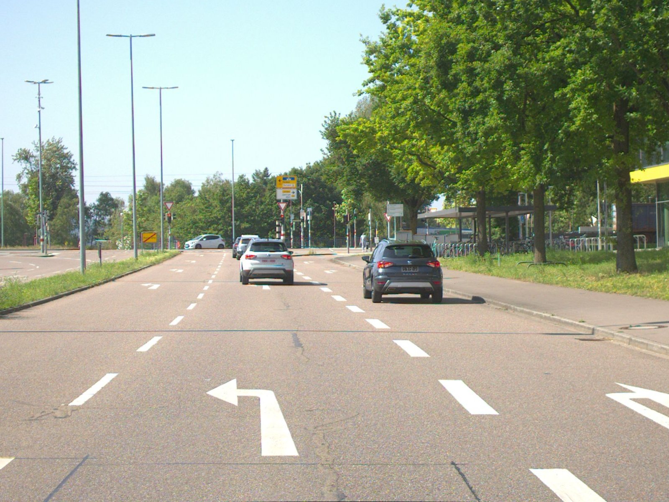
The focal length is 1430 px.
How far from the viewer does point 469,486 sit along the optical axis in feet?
28.5

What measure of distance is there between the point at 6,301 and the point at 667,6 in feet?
50.5

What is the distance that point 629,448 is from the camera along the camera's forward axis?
10321 mm

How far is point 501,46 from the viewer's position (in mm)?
42629

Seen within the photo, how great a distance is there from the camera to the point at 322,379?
15.0 meters

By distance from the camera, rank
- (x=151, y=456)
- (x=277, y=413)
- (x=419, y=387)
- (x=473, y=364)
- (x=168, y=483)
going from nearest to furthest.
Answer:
(x=168, y=483), (x=151, y=456), (x=277, y=413), (x=419, y=387), (x=473, y=364)

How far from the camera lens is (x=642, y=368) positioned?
16.9 meters

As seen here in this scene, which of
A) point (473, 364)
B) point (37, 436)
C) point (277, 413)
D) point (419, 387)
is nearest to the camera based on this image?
point (37, 436)

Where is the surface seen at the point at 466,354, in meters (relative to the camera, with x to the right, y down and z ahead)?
(1.69, 1.33, 18.43)

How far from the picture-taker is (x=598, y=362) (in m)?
17.6

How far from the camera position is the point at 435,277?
112ft

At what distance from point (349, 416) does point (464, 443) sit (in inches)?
68.0

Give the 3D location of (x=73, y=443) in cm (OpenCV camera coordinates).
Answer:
(-188, 137, 1032)

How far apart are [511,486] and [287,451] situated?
6.49 ft

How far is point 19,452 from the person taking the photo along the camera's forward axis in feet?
32.9

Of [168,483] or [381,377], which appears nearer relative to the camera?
[168,483]

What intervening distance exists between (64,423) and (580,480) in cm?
450

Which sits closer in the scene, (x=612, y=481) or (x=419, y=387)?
(x=612, y=481)

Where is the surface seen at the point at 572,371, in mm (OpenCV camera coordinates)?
(2728, 1370, 16426)

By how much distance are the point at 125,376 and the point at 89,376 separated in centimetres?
43

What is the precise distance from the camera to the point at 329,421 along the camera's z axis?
11730mm

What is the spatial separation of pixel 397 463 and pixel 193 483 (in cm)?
148

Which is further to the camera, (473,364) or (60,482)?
(473,364)
